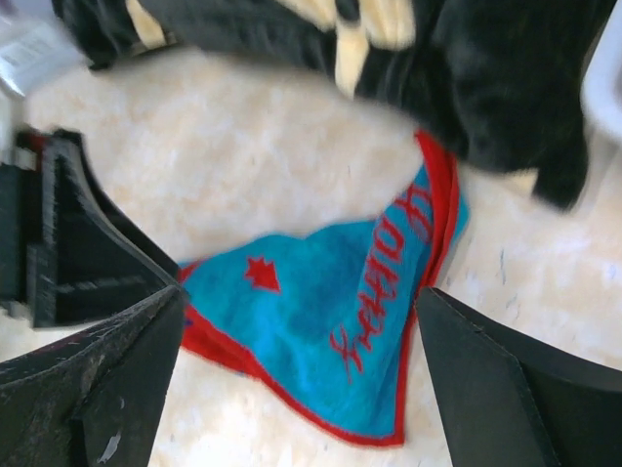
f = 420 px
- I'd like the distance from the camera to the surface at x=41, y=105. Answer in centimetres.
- 64.0 centimetres.
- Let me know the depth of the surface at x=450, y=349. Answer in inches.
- Maybe 4.5 inches.
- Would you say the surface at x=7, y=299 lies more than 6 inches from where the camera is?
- yep
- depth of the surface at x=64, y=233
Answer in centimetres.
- Roughly 22.2 centimetres.
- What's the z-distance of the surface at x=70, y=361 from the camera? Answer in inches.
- I'd say 3.2 inches.
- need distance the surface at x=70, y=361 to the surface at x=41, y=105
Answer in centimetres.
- approx 70.1 centimetres
